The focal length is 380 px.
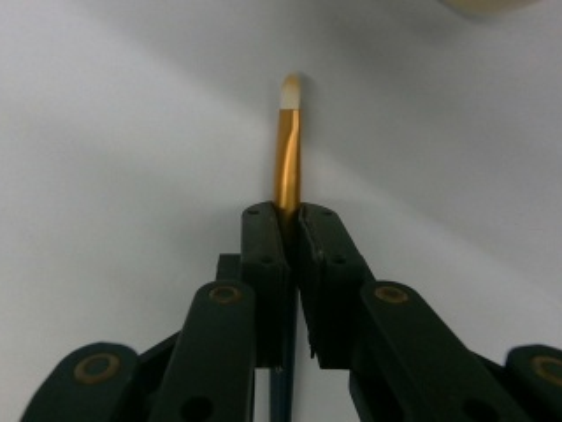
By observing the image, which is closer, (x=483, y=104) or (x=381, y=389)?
(x=381, y=389)

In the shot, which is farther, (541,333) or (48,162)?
(541,333)

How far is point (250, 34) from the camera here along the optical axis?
0.094 meters

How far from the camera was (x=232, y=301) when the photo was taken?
0.062 m

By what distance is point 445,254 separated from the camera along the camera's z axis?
11.1 centimetres

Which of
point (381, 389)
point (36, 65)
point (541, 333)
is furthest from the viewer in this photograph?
point (541, 333)

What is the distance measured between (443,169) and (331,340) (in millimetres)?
59

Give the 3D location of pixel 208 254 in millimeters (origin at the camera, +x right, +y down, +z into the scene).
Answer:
(-20, 12, 105)

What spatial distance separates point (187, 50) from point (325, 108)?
0.038 m

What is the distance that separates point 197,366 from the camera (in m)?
0.049

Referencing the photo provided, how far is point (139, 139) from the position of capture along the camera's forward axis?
0.316ft

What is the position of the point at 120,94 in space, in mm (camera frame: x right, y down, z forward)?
(-41, -30, 93)

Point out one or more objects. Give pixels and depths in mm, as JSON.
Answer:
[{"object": "pencil", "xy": [287, 159], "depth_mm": 99}]

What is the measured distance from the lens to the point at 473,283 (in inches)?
4.50

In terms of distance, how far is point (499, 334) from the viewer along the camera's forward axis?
11.9cm

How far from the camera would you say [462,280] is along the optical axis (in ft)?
0.373

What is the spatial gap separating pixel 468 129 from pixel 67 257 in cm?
11.4

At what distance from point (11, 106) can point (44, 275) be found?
1.80 inches
